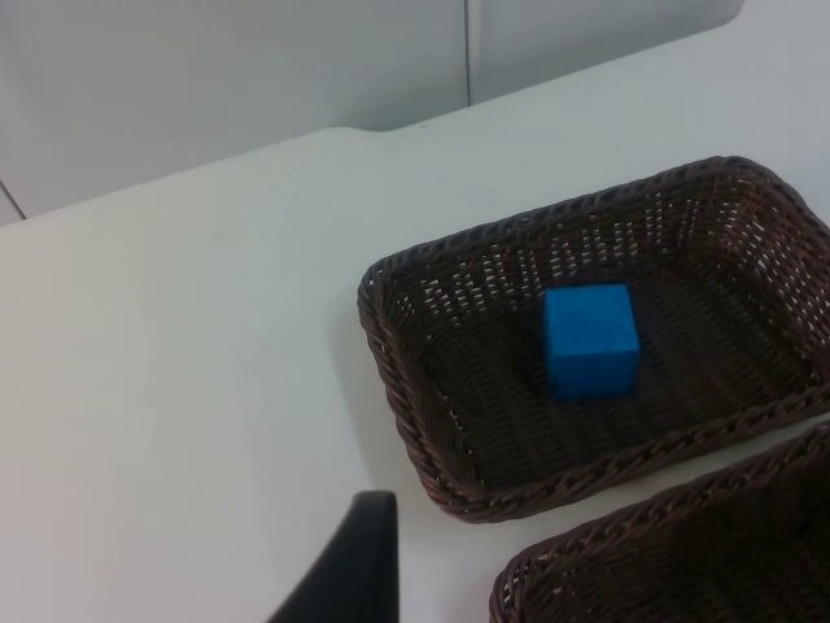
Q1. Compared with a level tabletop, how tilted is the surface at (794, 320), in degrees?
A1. 58 deg

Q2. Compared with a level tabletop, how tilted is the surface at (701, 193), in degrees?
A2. 70 deg

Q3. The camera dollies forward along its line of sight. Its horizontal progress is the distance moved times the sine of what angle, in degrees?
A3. 38 deg

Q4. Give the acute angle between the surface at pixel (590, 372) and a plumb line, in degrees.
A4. 0 deg

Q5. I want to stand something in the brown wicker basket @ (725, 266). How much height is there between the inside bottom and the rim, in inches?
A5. 2.2 inches

